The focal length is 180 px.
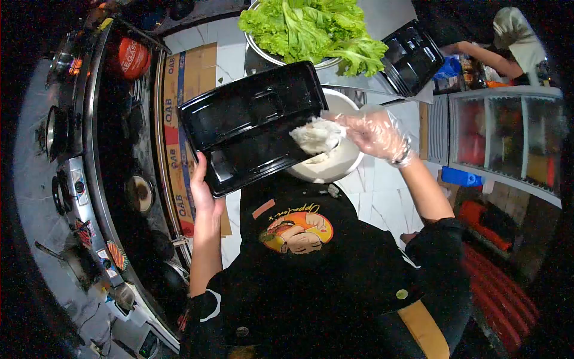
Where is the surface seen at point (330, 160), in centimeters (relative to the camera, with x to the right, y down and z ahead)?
(13.9, -6.9, 68.7)

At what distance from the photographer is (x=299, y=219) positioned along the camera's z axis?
0.314 m

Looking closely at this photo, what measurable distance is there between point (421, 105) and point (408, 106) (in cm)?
13.3

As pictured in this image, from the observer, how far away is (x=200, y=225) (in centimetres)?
29.6

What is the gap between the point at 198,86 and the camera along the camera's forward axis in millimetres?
1079

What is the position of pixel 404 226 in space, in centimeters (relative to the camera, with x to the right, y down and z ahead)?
(101.3, 44.1, 142.9)

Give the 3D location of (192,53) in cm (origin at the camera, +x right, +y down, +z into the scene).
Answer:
(-77.0, -94.6, 98.4)

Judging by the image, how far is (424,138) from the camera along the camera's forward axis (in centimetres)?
125.2

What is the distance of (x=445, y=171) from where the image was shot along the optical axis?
1.262m

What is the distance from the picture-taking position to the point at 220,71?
108.1 cm

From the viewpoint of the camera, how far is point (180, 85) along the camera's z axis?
3.447 feet

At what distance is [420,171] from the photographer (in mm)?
272

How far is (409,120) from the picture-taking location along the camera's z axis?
1271mm

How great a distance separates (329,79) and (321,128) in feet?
0.960
